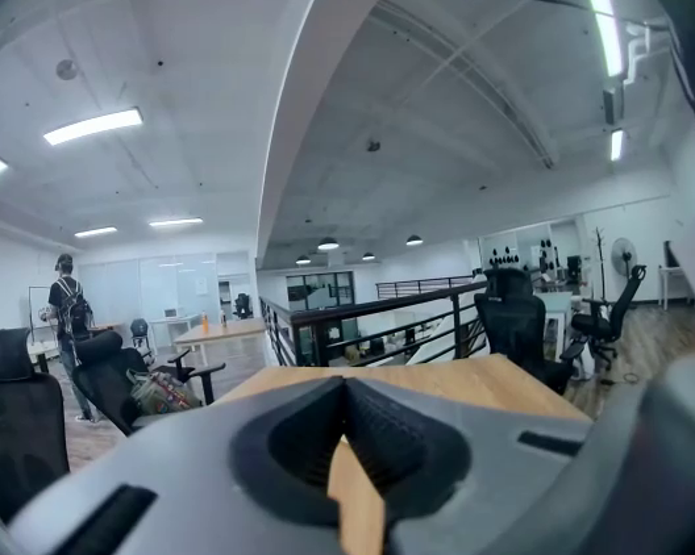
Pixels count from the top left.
**Question:** Say whether pixel (x=208, y=211) is located less than 10 ft from the camera that shot this. True or false?
**Answer:** false

**Question:** Say whether pixel (x=288, y=205) is located less than 7.3 ft from the camera that shot this. True or false?
**Answer:** false

**Question:** Say whether pixel (x=296, y=333) is located less than 2 ft from the camera that shot this. True or false?
**Answer:** false

**Question:** Say whether pixel (x=479, y=312) is located less than 2 ft from the camera that shot this. True or false?
**Answer:** false

**Question:** Say whether pixel (x=458, y=161) is located less than 18 ft from the camera that shot this. True or false?
**Answer:** true

**Question:** Say whether pixel (x=336, y=254) is located less than 30 ft from the camera that shot this. True or false?
**Answer:** true

**Question:** Report the depth value at pixel (x=287, y=254). (in feet)
**Answer:** about 20.8 ft

**Question:** distance from pixel (x=287, y=254) to pixel (x=458, y=161) in feet?
**Answer:** about 17.9 ft

